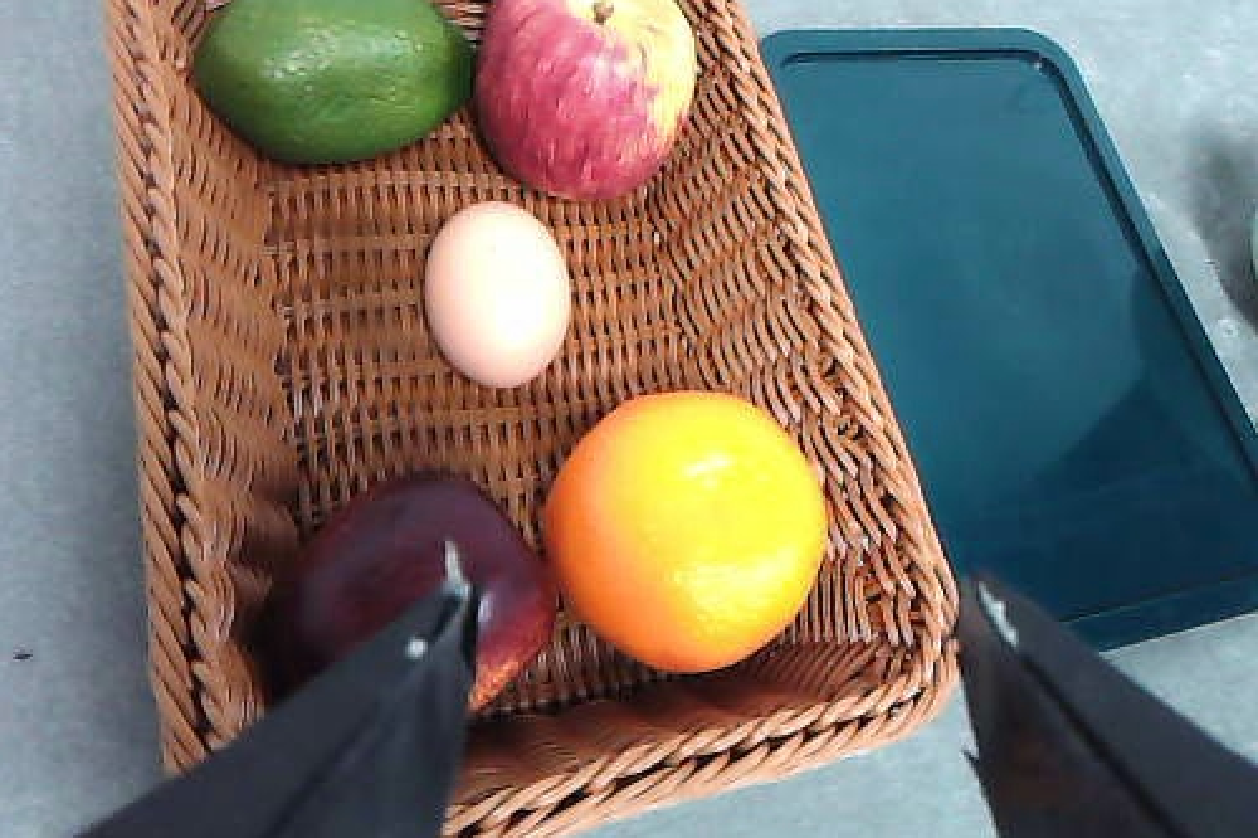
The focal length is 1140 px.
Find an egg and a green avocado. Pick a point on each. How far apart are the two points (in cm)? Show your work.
Egg: at (501, 293), depth ≈ 33.6 cm
Green avocado: at (333, 59), depth ≈ 34.2 cm
Offset in the image plane ≈ 8.6 cm
Depth offset = 34.2 - 33.6 = 0.6 cm
Straight-line distance = sqrt(offset in the image plane^2 + depth offset^2) = sqrt(8.6^2 + 0.6^2) = 8.6 cm
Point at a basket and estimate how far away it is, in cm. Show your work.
Location: (194, 366)
Opposite edges: (133, 386), (861, 335)
Span in the image = sqrt((861 - 133)^2 + (386 - 335)^2) = 730 px
Actual span ≈ 19.8 cm
Distance = focal length * actual span / span in the image = 1140 * 19.8 / 730 = 30.9 cm
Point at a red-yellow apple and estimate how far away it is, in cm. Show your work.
Location: (587, 74)
Opposite edges: (476, 63), (691, 99)
Span in the image = sqrt((691 - 476)^2 + (99 - 63)^2) = 218 px
Actual span ≈ 6.9 cm
Distance = focal length * actual span / span in the image = 1140 * 6.9 / 218 = 36.1 cm
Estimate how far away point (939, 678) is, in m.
0.30
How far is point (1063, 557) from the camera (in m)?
0.41
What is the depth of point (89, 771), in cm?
29.0
